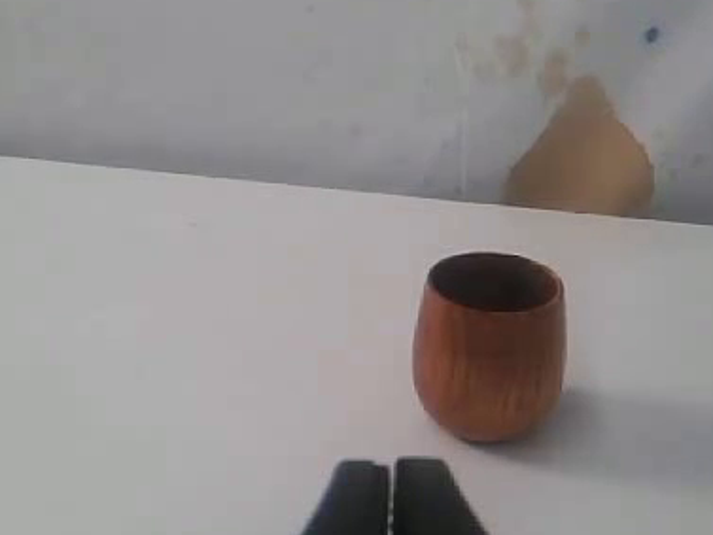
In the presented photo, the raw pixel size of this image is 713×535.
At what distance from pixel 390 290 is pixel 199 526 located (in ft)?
0.808

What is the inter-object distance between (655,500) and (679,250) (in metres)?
0.300

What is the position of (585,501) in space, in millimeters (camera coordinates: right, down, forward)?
(104, 107, 424)

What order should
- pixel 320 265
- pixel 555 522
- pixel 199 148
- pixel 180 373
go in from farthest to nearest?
pixel 199 148
pixel 320 265
pixel 180 373
pixel 555 522

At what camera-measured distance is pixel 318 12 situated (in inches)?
28.61

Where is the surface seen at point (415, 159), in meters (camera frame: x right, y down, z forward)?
(0.049, -0.090, 0.770)

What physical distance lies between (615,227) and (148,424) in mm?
411

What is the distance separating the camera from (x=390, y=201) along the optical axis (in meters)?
0.756

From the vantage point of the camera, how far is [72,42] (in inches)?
30.57

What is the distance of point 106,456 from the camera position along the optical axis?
44.7 cm

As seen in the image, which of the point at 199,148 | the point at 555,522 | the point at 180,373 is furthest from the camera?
the point at 199,148

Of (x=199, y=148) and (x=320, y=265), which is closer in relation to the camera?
(x=320, y=265)

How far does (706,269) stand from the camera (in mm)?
654

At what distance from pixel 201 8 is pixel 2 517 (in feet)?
1.507

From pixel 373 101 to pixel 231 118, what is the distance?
0.402ft

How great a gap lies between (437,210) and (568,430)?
300 mm

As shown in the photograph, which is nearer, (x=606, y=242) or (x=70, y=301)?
(x=70, y=301)

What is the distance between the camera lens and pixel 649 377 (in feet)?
1.713

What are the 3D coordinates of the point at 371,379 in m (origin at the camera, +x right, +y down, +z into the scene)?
(0.008, 0.062, 0.513)

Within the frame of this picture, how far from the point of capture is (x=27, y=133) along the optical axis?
82.5 centimetres

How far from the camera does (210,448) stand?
45.3cm

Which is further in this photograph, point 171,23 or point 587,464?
point 171,23

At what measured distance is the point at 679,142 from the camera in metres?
0.725
